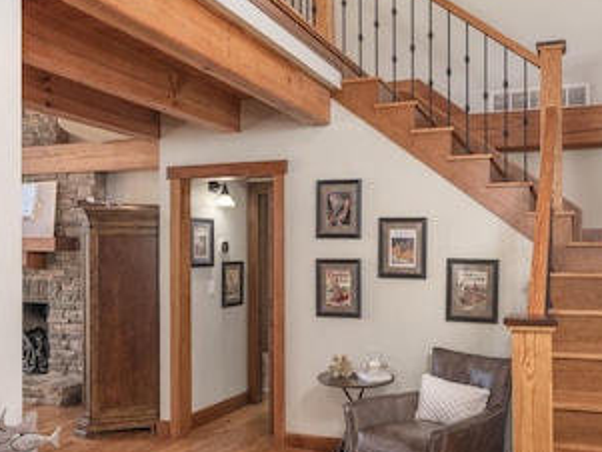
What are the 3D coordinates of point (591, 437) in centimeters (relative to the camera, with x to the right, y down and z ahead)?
(127, 92, 244)

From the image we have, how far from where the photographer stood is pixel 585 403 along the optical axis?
2489 millimetres

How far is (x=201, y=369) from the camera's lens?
513 cm

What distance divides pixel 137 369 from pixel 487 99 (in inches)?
137

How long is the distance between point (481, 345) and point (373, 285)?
851mm

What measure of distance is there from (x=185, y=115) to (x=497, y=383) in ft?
8.47

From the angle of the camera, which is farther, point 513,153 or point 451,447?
point 513,153

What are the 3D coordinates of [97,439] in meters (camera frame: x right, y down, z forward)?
(-1.56, 1.67, 4.81)

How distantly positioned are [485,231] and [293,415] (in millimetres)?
1932

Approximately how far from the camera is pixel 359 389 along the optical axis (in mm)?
3954

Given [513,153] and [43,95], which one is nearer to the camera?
[43,95]

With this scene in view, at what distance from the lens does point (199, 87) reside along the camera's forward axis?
163 inches

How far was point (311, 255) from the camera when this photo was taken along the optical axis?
4405 millimetres

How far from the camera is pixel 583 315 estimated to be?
2936 mm

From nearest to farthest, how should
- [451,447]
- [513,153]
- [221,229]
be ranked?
[451,447]
[513,153]
[221,229]

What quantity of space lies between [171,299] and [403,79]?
2637mm

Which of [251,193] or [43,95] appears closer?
[43,95]

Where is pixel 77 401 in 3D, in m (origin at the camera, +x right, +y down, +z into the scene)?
(-2.08, 1.67, 5.90)

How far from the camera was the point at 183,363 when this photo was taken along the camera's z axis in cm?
482

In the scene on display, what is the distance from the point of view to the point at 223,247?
5557mm

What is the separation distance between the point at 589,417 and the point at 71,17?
117 inches

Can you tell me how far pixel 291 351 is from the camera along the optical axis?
14.5ft

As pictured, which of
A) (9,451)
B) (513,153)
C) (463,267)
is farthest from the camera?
(513,153)
